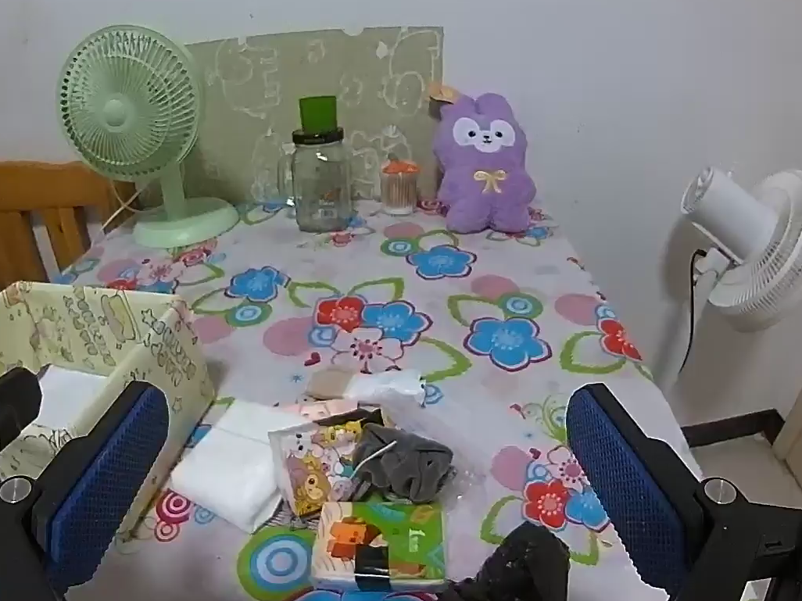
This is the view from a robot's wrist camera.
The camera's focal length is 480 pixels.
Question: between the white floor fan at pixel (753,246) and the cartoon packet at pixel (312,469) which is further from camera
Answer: The white floor fan.

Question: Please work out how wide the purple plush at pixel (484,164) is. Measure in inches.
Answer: 4.9 in.

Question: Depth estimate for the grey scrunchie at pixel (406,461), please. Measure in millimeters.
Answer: 232 mm.

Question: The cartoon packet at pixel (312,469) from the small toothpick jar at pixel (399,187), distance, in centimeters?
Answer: 51.1 cm.

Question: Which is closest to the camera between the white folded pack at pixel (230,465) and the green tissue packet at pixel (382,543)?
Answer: The green tissue packet.

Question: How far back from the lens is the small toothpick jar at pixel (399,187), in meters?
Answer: 0.711 m.

